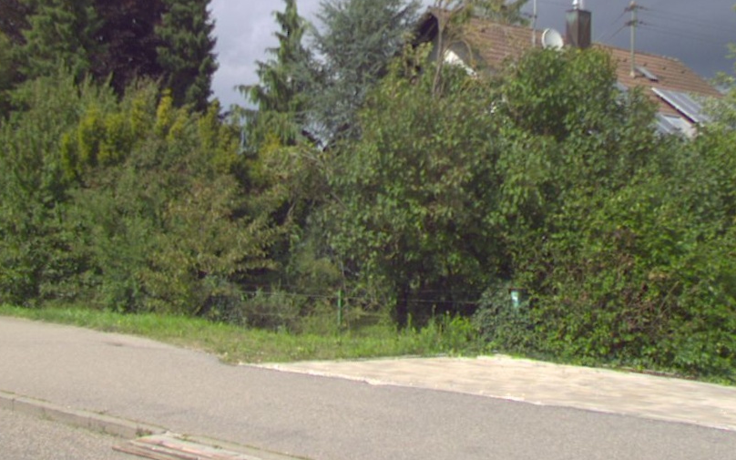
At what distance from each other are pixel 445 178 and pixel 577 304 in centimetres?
234

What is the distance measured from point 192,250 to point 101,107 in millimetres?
4880

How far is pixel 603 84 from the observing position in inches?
529

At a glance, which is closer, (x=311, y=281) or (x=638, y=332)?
(x=638, y=332)

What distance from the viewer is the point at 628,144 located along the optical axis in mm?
12661

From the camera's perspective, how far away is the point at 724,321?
1218cm

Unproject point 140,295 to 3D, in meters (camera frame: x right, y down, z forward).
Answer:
(-4.24, 1.18, 16.67)

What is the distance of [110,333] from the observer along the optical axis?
11.5 meters

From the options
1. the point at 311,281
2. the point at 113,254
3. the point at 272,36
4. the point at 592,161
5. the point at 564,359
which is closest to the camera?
the point at 564,359

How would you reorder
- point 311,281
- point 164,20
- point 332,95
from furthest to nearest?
point 164,20 → point 332,95 → point 311,281

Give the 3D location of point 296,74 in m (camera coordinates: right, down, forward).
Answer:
(-2.04, -4.25, 25.26)

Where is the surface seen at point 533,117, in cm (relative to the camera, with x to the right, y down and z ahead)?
(248, -167, 1397)

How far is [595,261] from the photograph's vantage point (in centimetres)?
1177

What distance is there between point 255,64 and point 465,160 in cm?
1797

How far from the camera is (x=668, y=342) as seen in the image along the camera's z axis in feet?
38.3

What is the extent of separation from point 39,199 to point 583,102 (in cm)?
1187

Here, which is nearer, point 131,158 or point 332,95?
point 131,158

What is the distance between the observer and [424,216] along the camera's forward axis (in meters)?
11.8

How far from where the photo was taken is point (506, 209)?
12.4 meters

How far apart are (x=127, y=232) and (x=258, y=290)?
2.77m

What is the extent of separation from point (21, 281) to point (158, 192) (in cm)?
558

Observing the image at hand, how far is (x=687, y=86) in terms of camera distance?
16948 millimetres

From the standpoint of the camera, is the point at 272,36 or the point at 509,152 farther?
the point at 272,36
